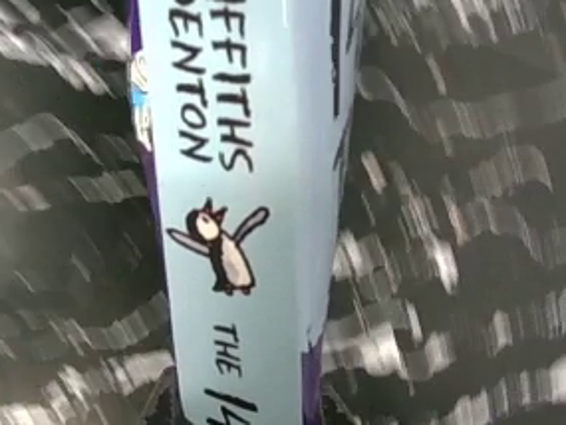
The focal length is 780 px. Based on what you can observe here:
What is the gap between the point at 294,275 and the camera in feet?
0.295

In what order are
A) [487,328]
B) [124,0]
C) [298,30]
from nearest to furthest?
[298,30], [124,0], [487,328]

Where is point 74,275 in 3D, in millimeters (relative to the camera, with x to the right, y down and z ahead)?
(-81, 25, 301)

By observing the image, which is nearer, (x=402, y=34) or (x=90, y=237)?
(x=90, y=237)

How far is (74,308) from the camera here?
11.90 inches

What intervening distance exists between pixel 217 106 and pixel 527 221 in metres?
0.305

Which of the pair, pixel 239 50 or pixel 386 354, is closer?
pixel 239 50

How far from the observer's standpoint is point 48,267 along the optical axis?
0.975 feet

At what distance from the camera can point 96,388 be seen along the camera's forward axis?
30.9 centimetres

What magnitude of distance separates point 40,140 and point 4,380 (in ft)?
0.310

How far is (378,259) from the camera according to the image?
342 millimetres

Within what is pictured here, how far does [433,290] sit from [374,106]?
88mm

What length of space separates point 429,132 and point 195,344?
25.8 cm

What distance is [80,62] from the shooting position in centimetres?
29.1

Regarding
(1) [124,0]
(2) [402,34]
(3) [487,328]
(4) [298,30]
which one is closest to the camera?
(4) [298,30]

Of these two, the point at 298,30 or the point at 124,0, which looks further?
the point at 124,0

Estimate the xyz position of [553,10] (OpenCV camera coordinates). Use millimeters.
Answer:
(118, -87, 352)

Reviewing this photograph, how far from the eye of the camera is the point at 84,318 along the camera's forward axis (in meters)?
0.304

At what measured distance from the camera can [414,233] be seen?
345 millimetres

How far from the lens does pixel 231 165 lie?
86mm

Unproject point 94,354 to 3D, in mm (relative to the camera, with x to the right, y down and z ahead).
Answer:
(-76, 57, 307)

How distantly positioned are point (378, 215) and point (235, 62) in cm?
26.2

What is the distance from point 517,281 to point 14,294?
22.5 cm
